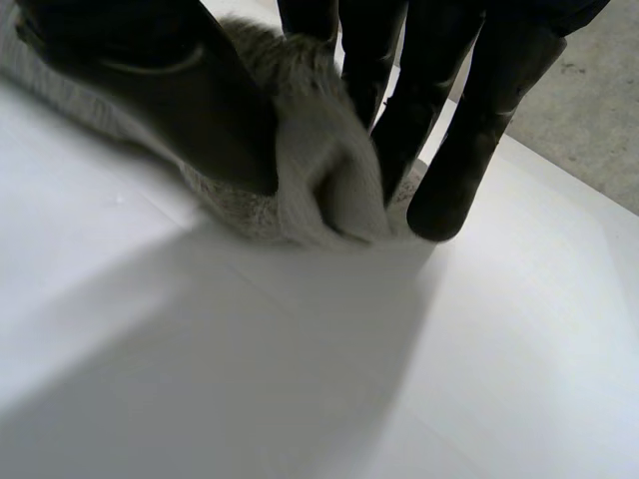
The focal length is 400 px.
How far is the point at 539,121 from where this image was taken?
54.7cm

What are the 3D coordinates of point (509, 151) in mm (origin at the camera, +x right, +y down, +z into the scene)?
(240, -105, 484)

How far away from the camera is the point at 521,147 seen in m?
0.545

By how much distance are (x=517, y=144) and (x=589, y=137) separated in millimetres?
90

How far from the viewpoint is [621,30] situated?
0.472 meters

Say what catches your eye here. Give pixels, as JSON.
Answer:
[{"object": "towel", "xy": [329, 180]}]

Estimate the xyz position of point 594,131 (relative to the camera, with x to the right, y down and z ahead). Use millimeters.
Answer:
(373, -141, 521)

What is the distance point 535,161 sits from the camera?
51.5 cm

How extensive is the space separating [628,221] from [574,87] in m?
0.187

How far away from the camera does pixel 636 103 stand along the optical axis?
490 millimetres

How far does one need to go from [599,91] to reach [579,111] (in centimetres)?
3.0

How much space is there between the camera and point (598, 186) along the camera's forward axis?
1.779ft

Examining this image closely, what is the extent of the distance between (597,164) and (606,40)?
6.09 inches

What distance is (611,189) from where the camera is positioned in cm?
53.7

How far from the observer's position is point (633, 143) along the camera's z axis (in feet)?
1.663
